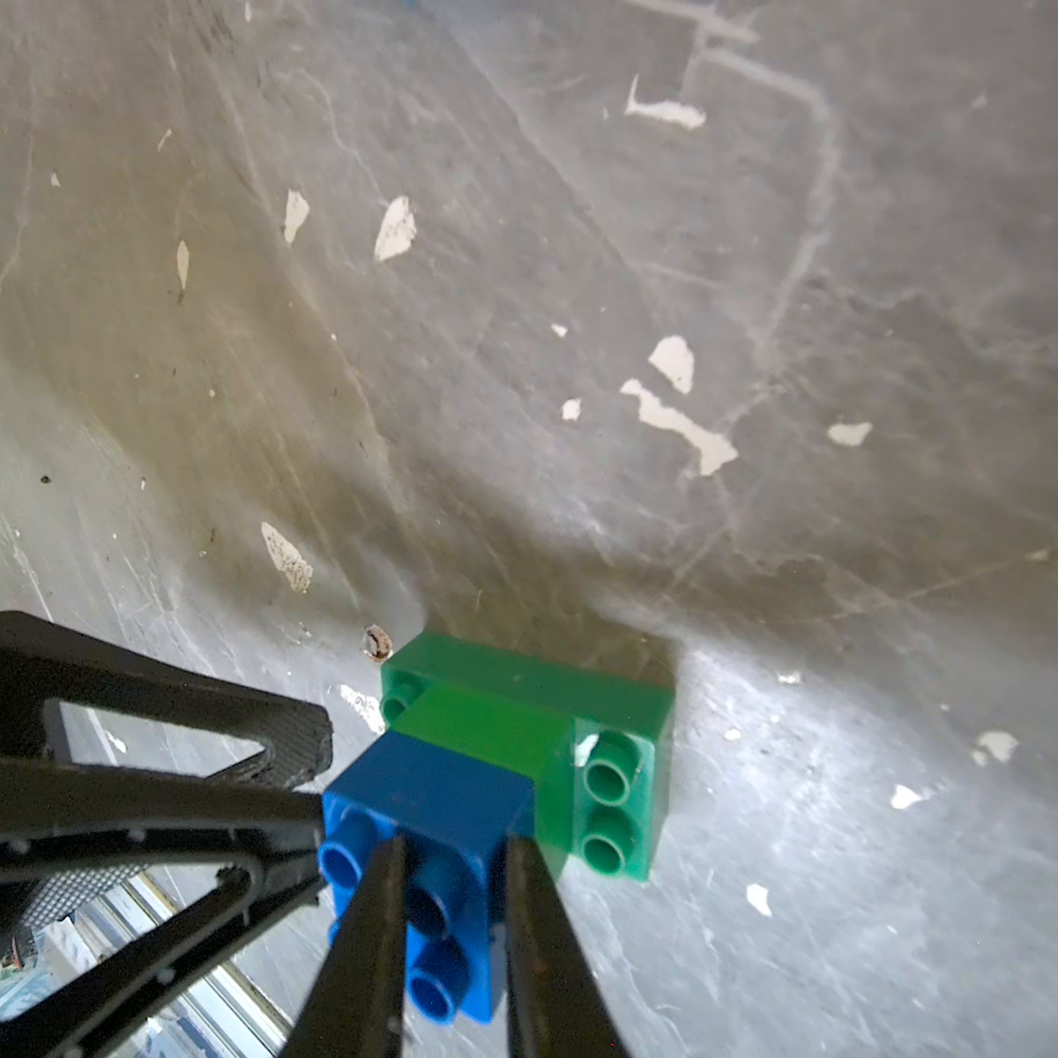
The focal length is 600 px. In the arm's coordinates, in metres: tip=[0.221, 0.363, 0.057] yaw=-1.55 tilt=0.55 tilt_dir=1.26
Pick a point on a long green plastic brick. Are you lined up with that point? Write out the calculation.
Long green plastic brick: at (613, 725)
Spot straight below the gripper: (448, 872)
Gap right in the picture: about 0.015 m
Gap up in the picture: about 0.011 m
Picture right, in the arm's axes = (cos(yaw), sin(yaw)) = (cos(-1.55), sin(-1.55)) = (0.021, -1.000)
Picture up, in the arm's axes = (-sin(yaw), cos(yaw)) = (1.000, 0.021)
Move = gap right * picture right + gap up * picture up = 0.015 * (0.021, -1.000) + 0.011 * (1.000, 0.021) = (0.011, -0.015) m
Goal = tip + move = (0.221, 0.363) + (0.011, -0.015) = (0.232, 0.348) m
Distance to move = sqrt(0.011^2 + (-0.015)^2) = 0.019 m
Lined up (within 0.02 m)? 0.019 < 0.02, so yes
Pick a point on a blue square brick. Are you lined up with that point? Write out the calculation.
Blue square brick: at (432, 795)
Spot straight below the gripper: (448, 872)
Gap right in the picture: about -0.006 m
Gap up in the picture: about 0.008 m
Picture right, in the arm's axes = (cos(yaw), sin(yaw)) = (cos(-1.55), sin(-1.55)) = (0.021, -1.000)
Picture up, in the arm's axes = (-sin(yaw), cos(yaw)) = (1.000, 0.021)
Move = gap right * picture right + gap up * picture up = -0.006 * (0.021, -1.000) + 0.008 * (1.000, 0.021) = (0.008, 0.006) m
Goal = tip + move = (0.221, 0.363) + (0.008, 0.006) = (0.229, 0.369) m
Distance to move = sqrt(0.008^2 + 0.006^2) = 0.010 m
Lined up (within 0.02 m)? 0.010 < 0.02, so yes
